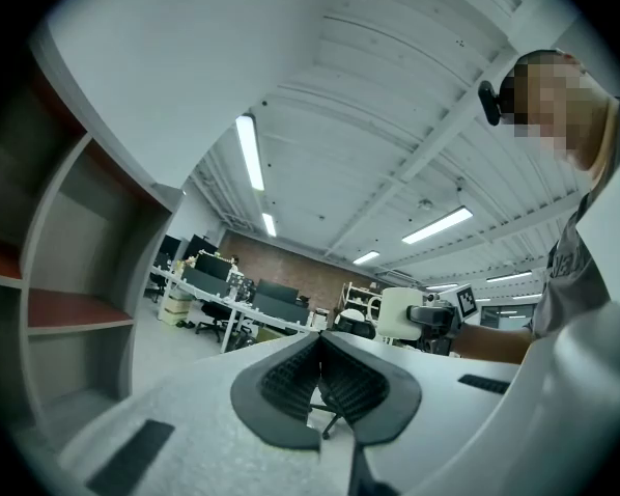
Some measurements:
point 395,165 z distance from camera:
164 cm
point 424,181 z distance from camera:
166 cm
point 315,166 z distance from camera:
212 cm
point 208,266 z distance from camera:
222 cm
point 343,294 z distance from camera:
470 cm
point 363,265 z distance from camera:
482 cm
